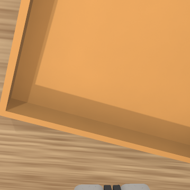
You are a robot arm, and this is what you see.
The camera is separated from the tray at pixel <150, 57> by 0.197 m.
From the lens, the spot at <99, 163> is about 0.246 m away.
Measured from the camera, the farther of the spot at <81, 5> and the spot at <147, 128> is the spot at <147, 128>.
